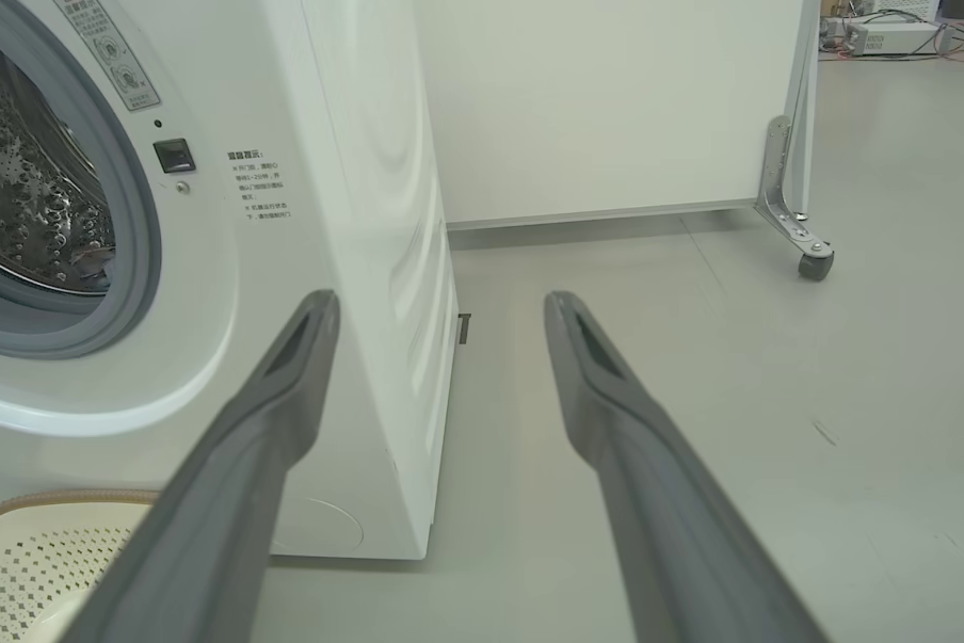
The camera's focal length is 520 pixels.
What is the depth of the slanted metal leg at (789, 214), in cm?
88.0
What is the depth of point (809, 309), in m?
0.81
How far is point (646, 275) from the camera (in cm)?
95.1
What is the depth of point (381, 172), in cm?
47.1
